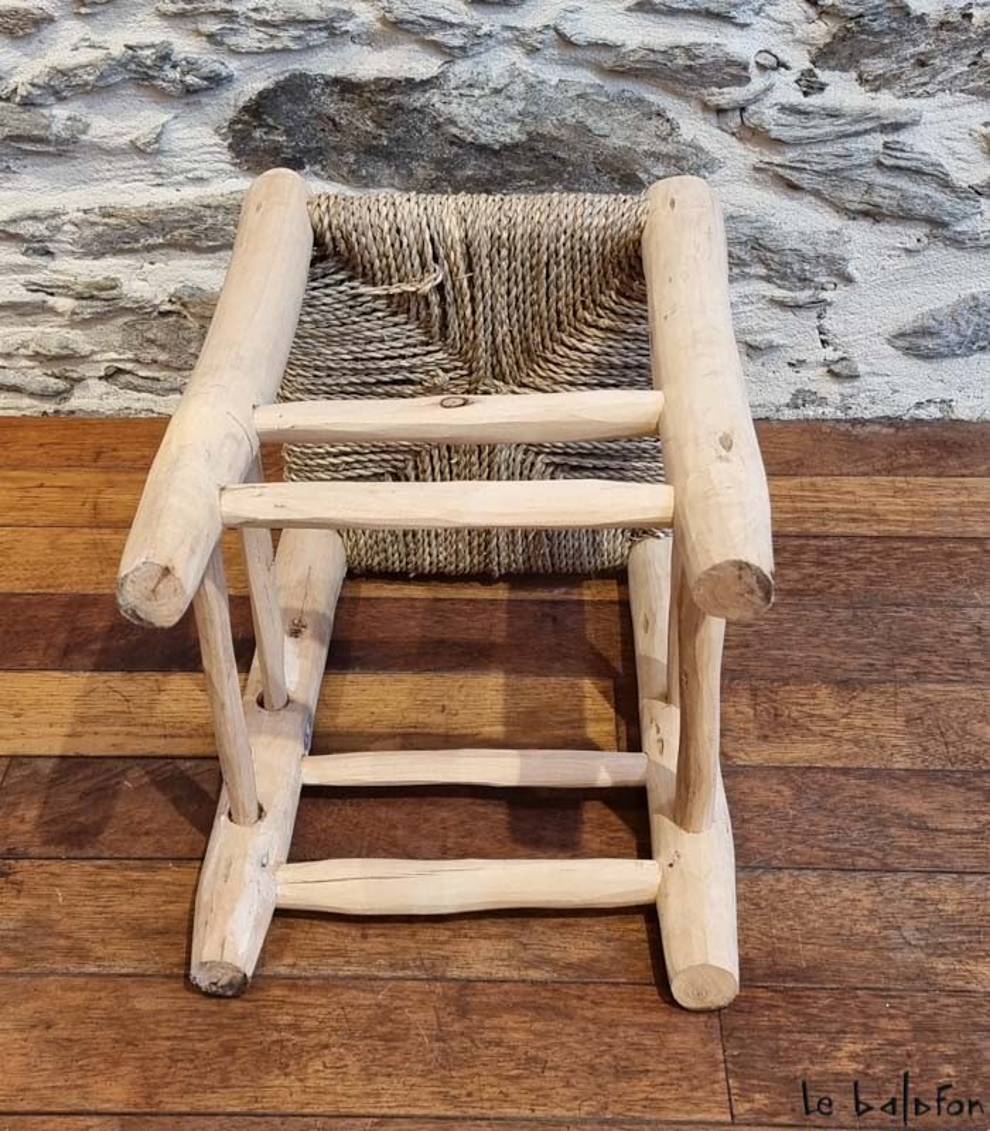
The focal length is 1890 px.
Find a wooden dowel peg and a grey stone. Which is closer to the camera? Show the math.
Wooden dowel peg: at (224, 689), depth ≈ 117.0 cm
Grey stone: at (461, 130), depth ≈ 153.5 cm
Comparison: 117.0 < 153.5
Closer to the camera: wooden dowel peg
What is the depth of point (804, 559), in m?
1.546
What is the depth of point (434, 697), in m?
1.427
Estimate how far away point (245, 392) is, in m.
1.173
